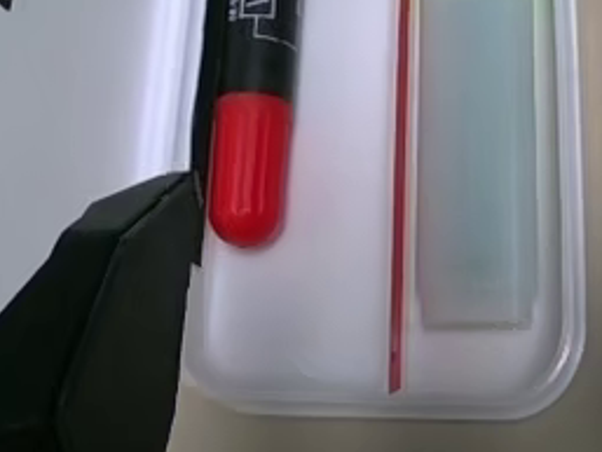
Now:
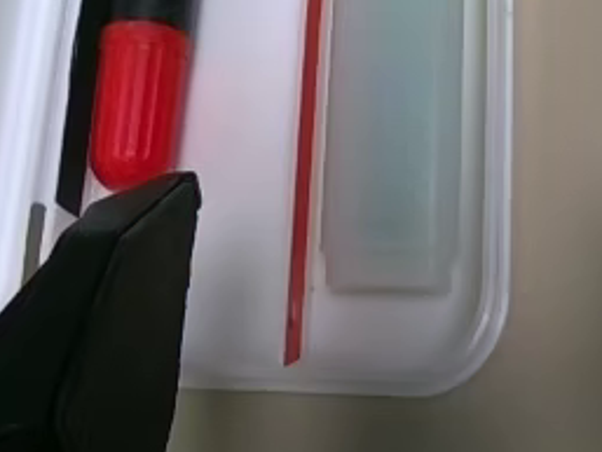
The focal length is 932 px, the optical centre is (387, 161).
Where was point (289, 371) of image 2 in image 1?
[391, 399]
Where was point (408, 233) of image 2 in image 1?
[493, 273]
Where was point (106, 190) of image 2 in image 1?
[223, 243]
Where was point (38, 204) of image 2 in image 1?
hidden
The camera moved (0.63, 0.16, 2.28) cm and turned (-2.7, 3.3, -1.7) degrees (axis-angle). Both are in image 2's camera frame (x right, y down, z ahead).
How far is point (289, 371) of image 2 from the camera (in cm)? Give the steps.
Match in image 1: (391, 399)
Lens distortion: small
Corrected for the turn = (391, 399) rotated by (2.7, -3.3, 1.7) degrees = (331, 352)
Disparity in x = 331 - 289 = 42 px
Pixels from centre = 331 - 387 = -56 px
Depth = (focal length * move right - pixels from centre * move ahead) / disparity = (932 * 0.63 - (-56) * 2.28) / 42 = (587.16 - (-127.68)) / 42 = 714.84 / 42 = 17.0 cm
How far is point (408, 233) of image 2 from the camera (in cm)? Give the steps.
Match in image 1: (493, 273)
Lens distortion: small
Corrected for the turn = (493, 273) rotated by (2.7, -3.3, 1.7) degrees = (436, 231)
Disparity in x = 436 - 408 = 28 px
Pixels from centre = 436 - 387 = 49 px
Depth = (focal length * move right - pixels from centre * move ahead) / disparity = (932 * 0.63 - 49 * 2.28) / 28 = (587.16 - 111.72) / 28 = 475.44 / 28 = 17.0 cm
